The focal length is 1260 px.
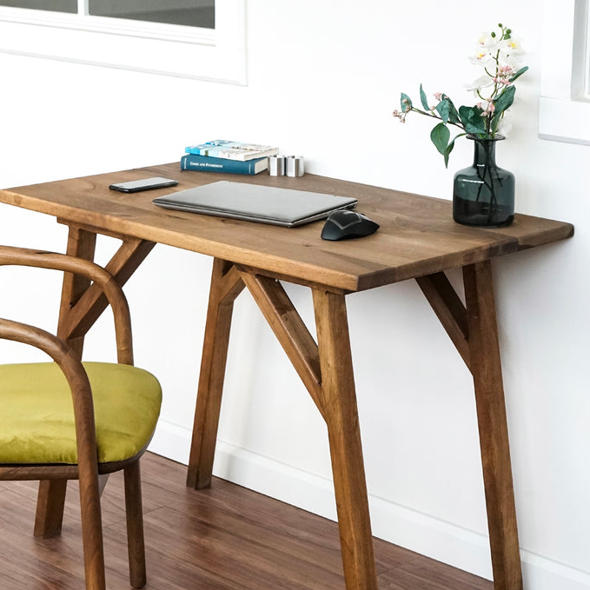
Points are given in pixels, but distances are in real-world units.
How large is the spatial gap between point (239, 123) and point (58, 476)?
45.6 inches

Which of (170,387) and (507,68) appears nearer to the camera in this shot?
(507,68)

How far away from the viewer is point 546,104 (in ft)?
7.83

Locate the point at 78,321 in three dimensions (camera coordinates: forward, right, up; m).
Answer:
(2.56, -0.44, -0.05)

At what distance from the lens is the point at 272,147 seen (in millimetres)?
2874

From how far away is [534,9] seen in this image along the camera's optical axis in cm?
239

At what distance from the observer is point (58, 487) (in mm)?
2711

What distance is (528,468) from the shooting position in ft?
8.41

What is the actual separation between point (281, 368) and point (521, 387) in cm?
66

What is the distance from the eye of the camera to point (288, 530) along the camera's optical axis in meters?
2.85

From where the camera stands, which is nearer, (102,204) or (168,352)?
(102,204)

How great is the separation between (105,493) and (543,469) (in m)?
1.09

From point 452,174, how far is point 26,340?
1.00 m

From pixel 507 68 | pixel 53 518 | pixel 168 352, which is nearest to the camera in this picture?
pixel 507 68

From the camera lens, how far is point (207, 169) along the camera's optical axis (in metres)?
2.79

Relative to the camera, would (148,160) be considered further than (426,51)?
Yes

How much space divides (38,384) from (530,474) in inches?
39.7

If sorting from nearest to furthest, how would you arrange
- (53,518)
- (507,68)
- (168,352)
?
(507,68) < (53,518) < (168,352)

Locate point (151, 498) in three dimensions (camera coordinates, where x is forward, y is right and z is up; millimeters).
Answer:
(2988, -343, -486)

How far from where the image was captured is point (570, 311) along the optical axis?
2.43 metres

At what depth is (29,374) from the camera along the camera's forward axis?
7.66 ft

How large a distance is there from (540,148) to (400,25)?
408 millimetres

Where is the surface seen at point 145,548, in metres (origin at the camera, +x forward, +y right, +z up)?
(2.70, -0.32, -0.55)
